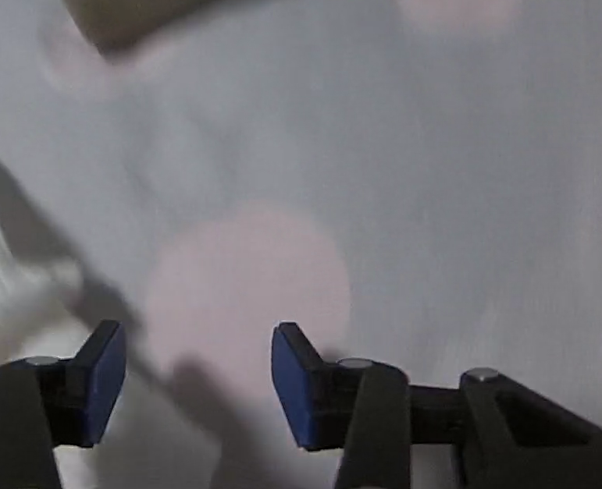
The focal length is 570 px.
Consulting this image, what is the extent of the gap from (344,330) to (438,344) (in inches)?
1.22

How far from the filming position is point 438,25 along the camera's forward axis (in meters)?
0.24

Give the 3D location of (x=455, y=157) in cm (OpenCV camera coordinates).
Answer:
(5.8, -3.1, 21.2)

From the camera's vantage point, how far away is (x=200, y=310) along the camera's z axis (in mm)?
197

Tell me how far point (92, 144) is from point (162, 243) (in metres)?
0.06

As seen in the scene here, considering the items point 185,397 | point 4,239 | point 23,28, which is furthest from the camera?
point 23,28

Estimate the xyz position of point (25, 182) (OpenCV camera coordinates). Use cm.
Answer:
(-11.4, -2.5, 22.5)

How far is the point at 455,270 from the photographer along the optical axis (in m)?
0.20

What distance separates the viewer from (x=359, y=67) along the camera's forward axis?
23.3 cm

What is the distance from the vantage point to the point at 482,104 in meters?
0.22

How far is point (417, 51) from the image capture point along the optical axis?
234 millimetres

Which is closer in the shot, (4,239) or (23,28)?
(4,239)

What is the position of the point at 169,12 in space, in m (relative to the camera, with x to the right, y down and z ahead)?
(-0.057, -0.105, 0.248)

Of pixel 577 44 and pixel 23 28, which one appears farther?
pixel 23 28

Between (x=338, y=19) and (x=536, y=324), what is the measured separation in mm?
150

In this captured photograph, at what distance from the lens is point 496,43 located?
232mm

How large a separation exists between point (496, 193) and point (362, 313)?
0.07 m

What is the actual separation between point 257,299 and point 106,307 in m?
0.05

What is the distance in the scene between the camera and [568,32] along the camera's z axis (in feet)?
0.76

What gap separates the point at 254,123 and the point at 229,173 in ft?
0.08

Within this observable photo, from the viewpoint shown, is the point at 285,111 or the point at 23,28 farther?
the point at 23,28

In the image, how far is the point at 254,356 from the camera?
18.9 centimetres

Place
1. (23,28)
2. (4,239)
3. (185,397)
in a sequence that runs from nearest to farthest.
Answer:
(185,397), (4,239), (23,28)
